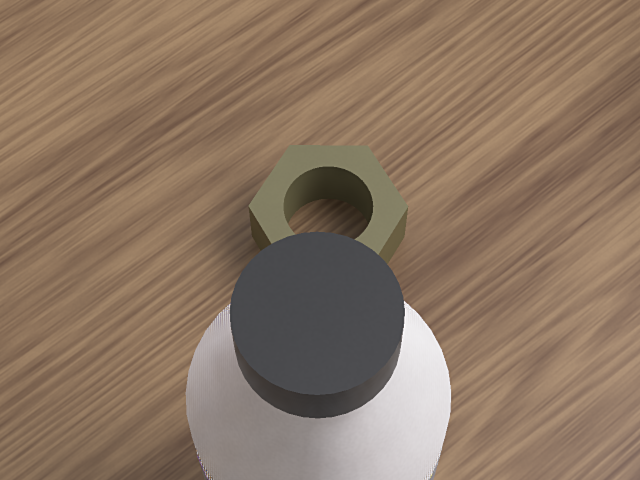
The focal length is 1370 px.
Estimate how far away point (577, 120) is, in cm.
41.4
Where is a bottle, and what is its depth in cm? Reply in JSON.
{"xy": [318, 372], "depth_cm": 22.9}
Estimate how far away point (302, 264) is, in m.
0.237
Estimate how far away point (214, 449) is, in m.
0.263
